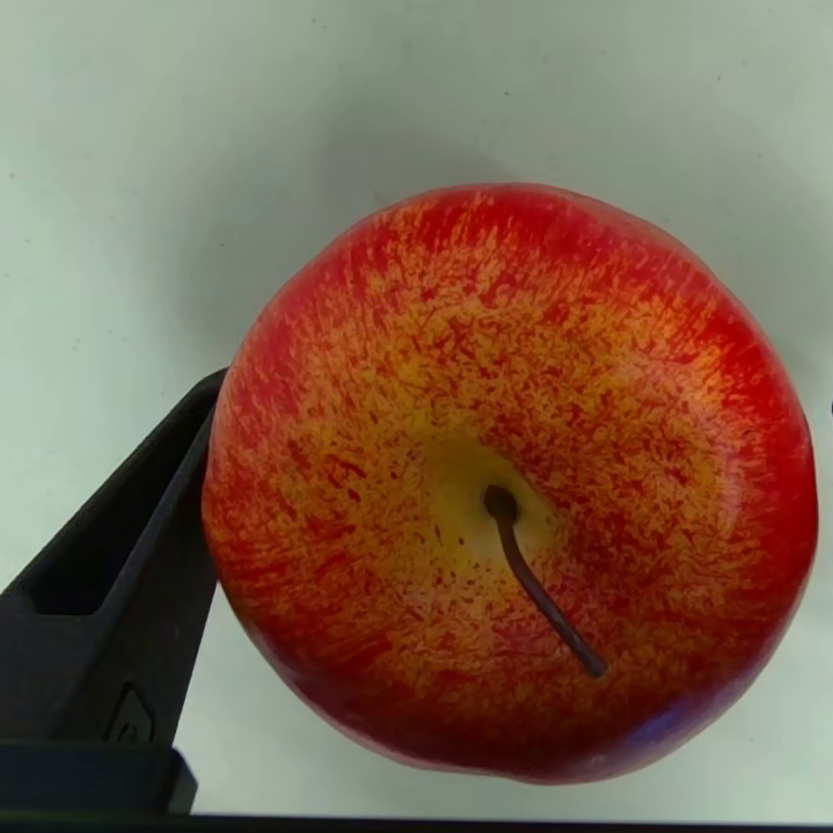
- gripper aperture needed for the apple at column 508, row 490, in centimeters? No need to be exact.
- 7 cm.
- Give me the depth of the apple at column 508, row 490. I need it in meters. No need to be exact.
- 0.08 m.
